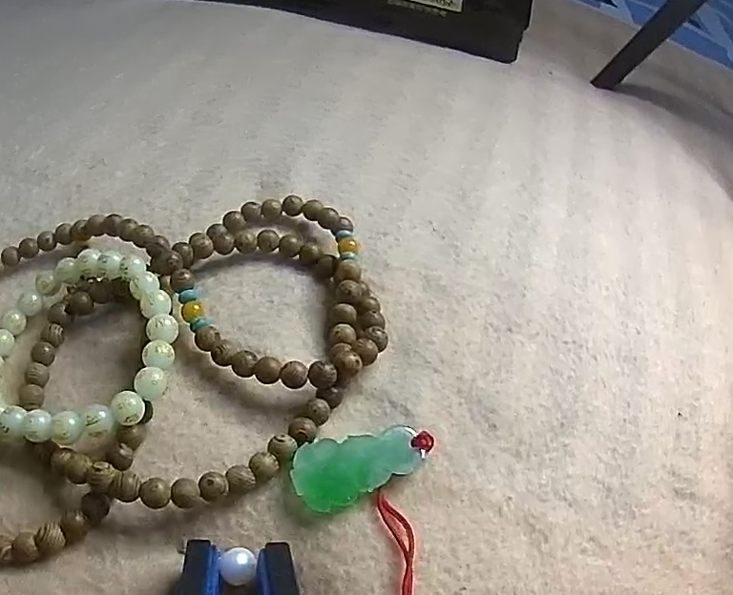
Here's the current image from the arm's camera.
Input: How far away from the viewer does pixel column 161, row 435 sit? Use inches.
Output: roughly 5.2 inches
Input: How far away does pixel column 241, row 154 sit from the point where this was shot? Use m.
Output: roughly 0.209 meters
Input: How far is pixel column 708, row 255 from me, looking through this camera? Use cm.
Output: roughly 21.4 centimeters
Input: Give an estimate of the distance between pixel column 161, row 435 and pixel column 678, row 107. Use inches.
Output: roughly 13.3 inches
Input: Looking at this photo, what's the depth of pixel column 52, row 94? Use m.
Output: roughly 0.234 meters
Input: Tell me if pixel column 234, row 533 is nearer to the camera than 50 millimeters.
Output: no
